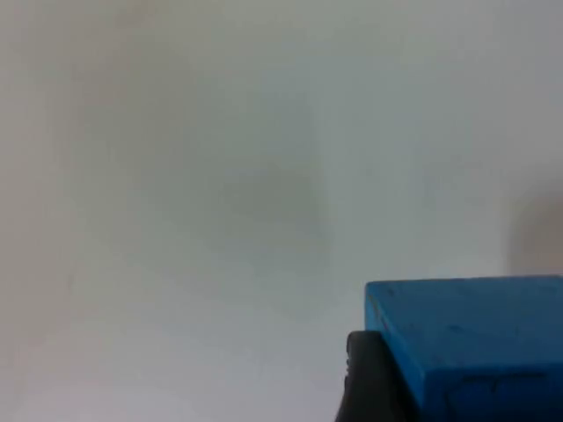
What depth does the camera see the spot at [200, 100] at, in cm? Approximately 24.9cm.
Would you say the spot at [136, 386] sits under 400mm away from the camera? Yep.
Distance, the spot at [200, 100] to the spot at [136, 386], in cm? Approximately 13.6cm.
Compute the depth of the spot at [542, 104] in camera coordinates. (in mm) Approximately 259mm.
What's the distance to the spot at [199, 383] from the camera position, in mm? Approximately 254mm.
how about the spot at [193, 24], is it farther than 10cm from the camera Yep.
